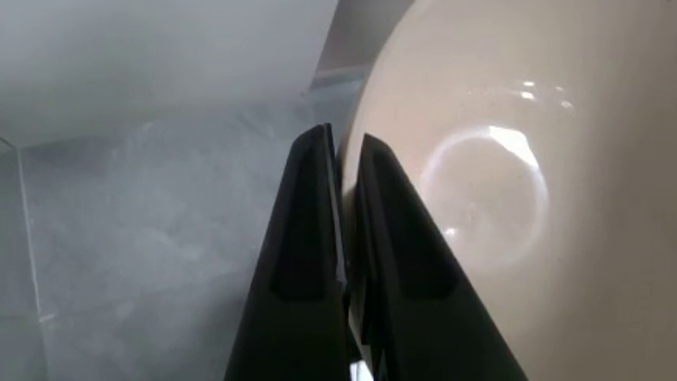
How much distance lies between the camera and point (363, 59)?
2.322ft

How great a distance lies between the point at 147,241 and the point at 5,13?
16.52 inches

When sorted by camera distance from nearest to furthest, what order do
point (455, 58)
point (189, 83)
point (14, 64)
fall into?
point (455, 58)
point (14, 64)
point (189, 83)

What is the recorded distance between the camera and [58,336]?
66.6 cm

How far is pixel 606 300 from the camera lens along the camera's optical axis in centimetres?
16.4

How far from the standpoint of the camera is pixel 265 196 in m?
0.764

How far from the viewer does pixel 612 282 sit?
0.164 meters

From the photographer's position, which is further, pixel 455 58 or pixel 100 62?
pixel 100 62

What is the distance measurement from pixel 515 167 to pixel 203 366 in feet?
2.144

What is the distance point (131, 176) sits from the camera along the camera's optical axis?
72.0 cm

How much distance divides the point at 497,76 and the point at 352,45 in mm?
584

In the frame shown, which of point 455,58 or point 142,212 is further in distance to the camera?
point 142,212

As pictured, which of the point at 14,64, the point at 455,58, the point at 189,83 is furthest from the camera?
the point at 189,83

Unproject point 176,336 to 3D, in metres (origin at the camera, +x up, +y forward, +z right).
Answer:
(-0.205, 0.704, -0.229)

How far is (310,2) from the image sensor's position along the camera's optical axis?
467 mm

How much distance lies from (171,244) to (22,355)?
0.228m

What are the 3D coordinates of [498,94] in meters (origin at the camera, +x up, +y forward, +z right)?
(0.030, 0.158, 0.049)

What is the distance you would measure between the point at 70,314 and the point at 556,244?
68.5 cm

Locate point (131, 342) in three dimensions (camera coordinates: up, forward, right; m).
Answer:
(-0.212, 0.691, -0.288)

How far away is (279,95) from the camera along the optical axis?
26.91 inches

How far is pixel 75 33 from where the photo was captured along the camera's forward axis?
0.400 meters

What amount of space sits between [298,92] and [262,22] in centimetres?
21.2

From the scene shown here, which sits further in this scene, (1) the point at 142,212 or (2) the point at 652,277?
(1) the point at 142,212
